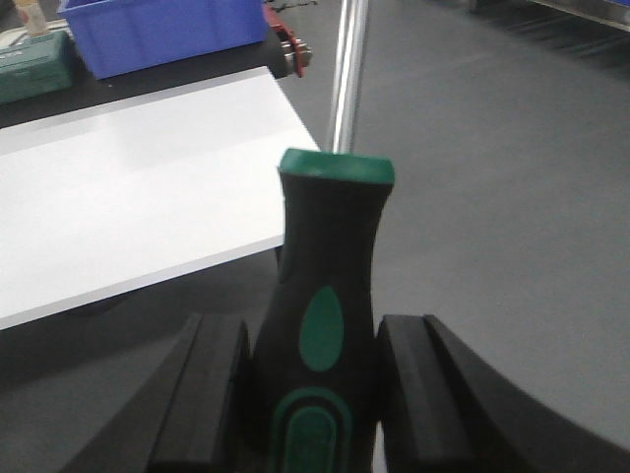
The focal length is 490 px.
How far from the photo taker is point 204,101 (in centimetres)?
112.5

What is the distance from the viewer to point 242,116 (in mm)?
1035

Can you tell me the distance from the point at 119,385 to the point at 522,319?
1.211 m

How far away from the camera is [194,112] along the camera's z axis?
3.562ft

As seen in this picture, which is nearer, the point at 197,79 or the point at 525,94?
the point at 197,79

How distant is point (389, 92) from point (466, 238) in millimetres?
1265

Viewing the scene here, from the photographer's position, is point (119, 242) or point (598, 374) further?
point (598, 374)

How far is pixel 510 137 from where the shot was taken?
2.181m

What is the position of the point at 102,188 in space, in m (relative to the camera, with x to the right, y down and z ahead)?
(-0.381, -0.055, 0.885)

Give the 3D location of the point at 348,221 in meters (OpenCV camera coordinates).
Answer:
(0.007, 0.000, 0.097)

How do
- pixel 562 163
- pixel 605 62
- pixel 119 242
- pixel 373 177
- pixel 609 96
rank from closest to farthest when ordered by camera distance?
pixel 373 177, pixel 119 242, pixel 562 163, pixel 609 96, pixel 605 62

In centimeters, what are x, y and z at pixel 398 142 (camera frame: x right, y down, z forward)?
(39.6, -36.2, 229.1)

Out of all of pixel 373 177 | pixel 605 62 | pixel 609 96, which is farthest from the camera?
pixel 605 62

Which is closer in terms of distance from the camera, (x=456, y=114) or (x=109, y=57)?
(x=109, y=57)

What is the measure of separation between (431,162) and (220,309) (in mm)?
1104

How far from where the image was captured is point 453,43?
311.8 cm

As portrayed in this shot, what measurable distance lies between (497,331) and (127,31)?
125.7 cm

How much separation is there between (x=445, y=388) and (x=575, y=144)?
2.275 m

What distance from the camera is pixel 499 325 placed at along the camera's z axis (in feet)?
4.657

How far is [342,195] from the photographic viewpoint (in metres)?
0.094

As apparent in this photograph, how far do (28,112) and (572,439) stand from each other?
4.423ft

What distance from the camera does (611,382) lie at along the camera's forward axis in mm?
1236

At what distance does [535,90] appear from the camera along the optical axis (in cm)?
248.1
